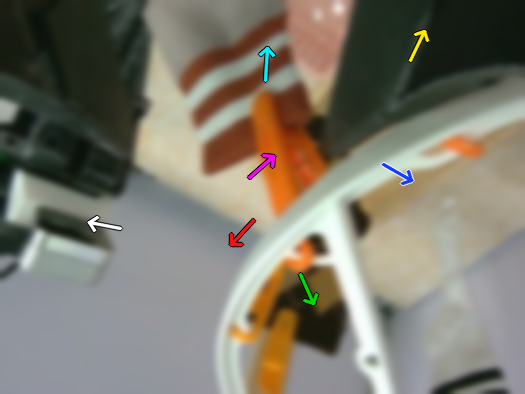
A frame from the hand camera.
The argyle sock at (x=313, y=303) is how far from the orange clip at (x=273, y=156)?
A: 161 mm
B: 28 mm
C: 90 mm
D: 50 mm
A
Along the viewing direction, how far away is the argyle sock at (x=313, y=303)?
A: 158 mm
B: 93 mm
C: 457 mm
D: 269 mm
D
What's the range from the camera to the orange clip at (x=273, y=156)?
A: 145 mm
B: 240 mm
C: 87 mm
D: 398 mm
A
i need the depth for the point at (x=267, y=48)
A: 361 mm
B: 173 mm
B
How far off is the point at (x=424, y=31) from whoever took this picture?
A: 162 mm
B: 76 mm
B
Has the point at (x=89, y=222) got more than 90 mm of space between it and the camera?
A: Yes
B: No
A
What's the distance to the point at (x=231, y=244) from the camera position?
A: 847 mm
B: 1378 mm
A
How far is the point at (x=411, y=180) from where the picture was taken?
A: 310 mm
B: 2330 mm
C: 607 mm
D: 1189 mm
C
